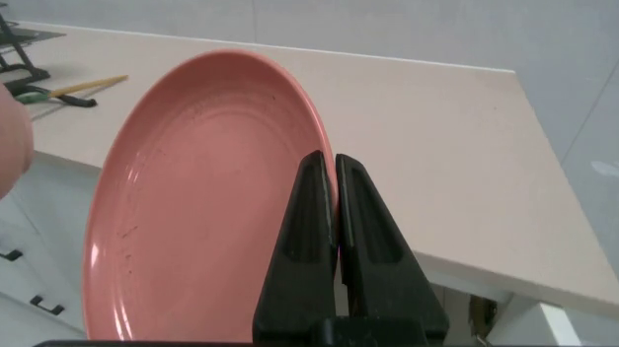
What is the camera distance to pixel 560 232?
0.337 metres

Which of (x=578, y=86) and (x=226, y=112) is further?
(x=578, y=86)

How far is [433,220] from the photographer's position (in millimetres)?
351

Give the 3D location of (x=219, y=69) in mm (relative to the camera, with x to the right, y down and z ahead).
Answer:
(-48, -56, 172)

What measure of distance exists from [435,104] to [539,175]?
22.2cm

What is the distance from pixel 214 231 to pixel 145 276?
0.190 feet

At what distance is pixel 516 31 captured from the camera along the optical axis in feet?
2.068

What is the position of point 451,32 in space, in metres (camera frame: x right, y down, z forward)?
(0.296, -0.295, 0.667)

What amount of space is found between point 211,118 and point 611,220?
3.303 ft

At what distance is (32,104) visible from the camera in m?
0.595

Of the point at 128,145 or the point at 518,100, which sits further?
the point at 518,100

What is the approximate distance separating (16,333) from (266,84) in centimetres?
140.1

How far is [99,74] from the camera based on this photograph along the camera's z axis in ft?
2.341

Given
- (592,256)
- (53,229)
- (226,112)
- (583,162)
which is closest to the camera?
(226,112)

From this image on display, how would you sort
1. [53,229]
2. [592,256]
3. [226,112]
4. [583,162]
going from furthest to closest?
[583,162]
[53,229]
[592,256]
[226,112]

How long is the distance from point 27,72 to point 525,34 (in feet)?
3.478

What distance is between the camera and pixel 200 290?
0.551 feet

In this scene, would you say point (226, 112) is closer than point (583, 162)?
Yes

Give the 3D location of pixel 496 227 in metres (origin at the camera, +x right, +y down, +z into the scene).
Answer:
(0.199, 0.058, 0.343)

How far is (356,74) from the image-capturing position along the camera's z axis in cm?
68.7

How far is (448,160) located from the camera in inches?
17.82

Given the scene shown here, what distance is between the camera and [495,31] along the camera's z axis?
0.642 metres

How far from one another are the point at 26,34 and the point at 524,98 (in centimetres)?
134.3
